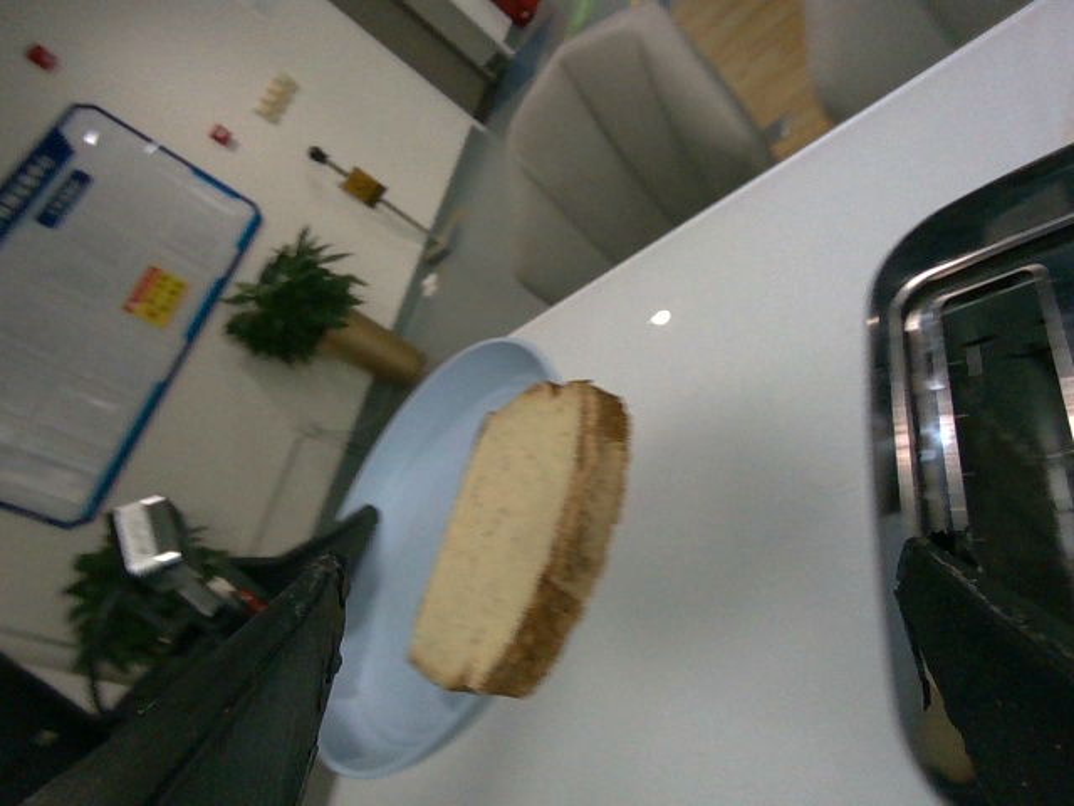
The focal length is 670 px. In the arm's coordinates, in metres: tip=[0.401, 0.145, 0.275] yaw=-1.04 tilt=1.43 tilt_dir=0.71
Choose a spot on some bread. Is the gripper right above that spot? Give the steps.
Bread: at (521, 538)
Where the gripper would land: right of the image
Error right in the image ≈ -0.066 m
Error up in the image ≈ 0.057 m
Image right, in the arm's axes = (cos(yaw), sin(yaw)) = (cos(-1.04), sin(-1.04)) = (0.506, -0.862)
Image up, in the arm's axes = (-sin(yaw), cos(yaw)) = (0.862, 0.506)
Move = error right × image right + error up × image up = -0.066 × (0.506, -0.862) + 0.057 × (0.862, 0.506) = (0.016, 0.086) m
Target = tip + move = (0.401, 0.145) + (0.016, 0.086) = (0.417, 0.231) m
Length of the move = √(0.016² + 0.086²) = 0.087 m
Lined up (within 0.02 m)? 0.087 ≥ 0.02, so no
